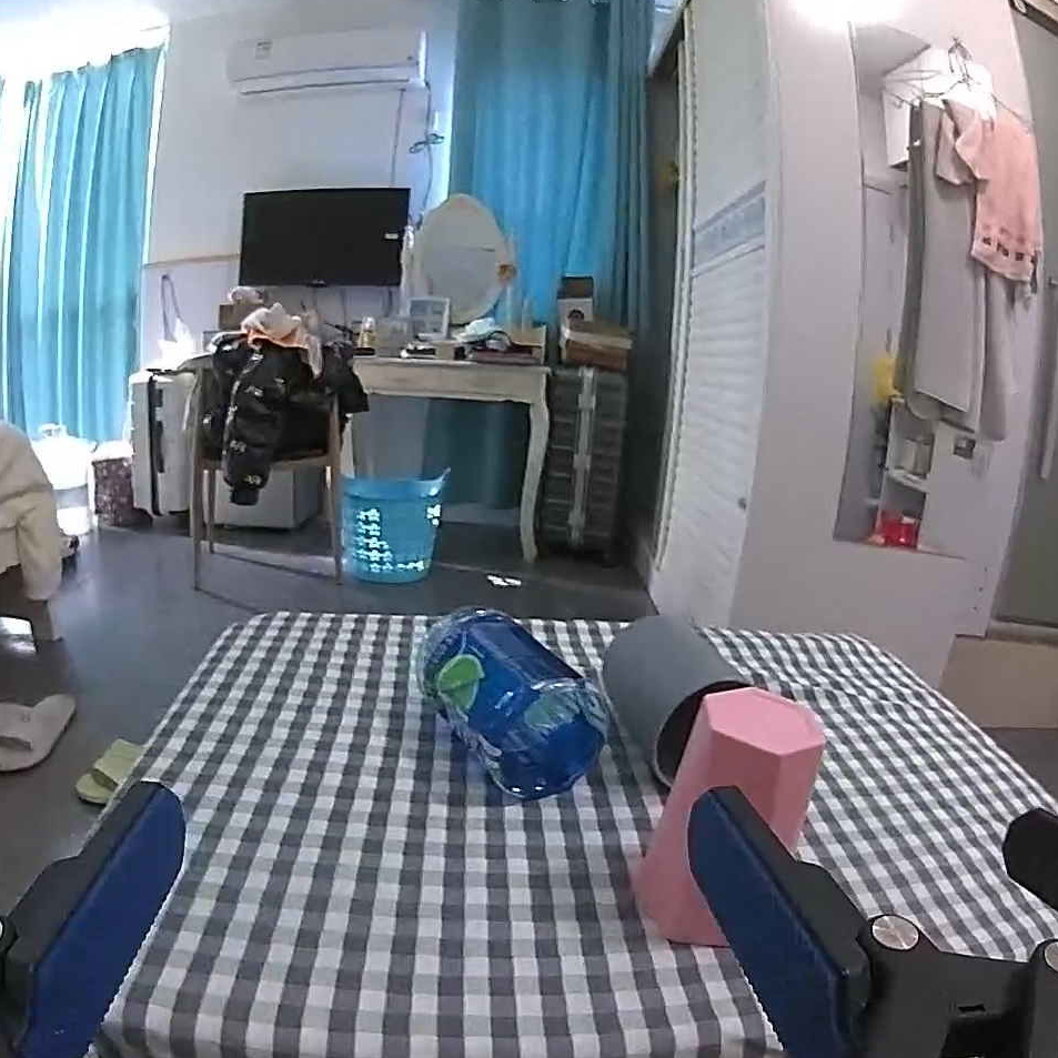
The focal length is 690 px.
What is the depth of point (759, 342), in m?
1.18
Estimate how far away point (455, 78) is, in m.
2.21
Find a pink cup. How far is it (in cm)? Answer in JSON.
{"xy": [758, 743], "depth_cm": 21.8}
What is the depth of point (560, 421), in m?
2.29
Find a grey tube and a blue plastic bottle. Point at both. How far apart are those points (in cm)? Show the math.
Grey tube: pixel (660, 663), depth ≈ 35.8 cm
Blue plastic bottle: pixel (530, 717), depth ≈ 31.6 cm
Offset in the image plane ≈ 8.0 cm
Depth offset = 35.8 − 31.6 = 4.2 cm
Total distance = √(offset in the image plane² + depth offset²) = √(8.0² + 4.2²) = 9.0 cm
